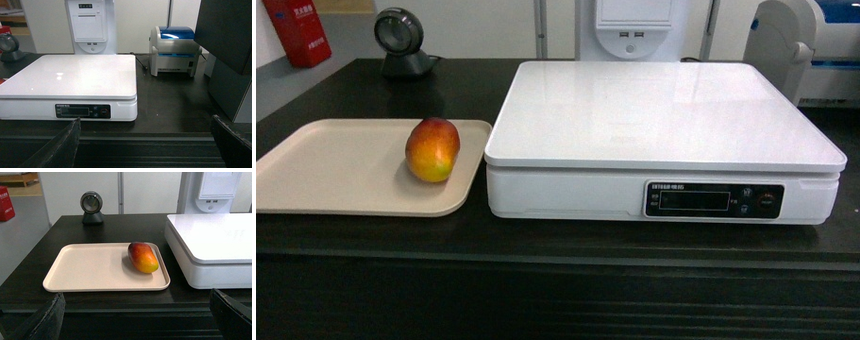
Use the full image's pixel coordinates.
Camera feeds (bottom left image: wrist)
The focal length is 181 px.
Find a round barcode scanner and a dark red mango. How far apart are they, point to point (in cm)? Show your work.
Round barcode scanner: pixel (92, 207), depth ≈ 75.2 cm
Dark red mango: pixel (142, 257), depth ≈ 44.2 cm
Gap across the image ≈ 26.9 cm
Depth gap = 75.2 − 44.2 = 31.0 cm
Straight-line distance = √(gap across the image² + depth gap²) = √(26.9² + 31.0²) = 41.0 cm
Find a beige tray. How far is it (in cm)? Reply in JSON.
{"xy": [93, 271], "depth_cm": 48.4}
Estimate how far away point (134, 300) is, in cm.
39.0
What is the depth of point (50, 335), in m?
0.085
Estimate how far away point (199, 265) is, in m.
0.371
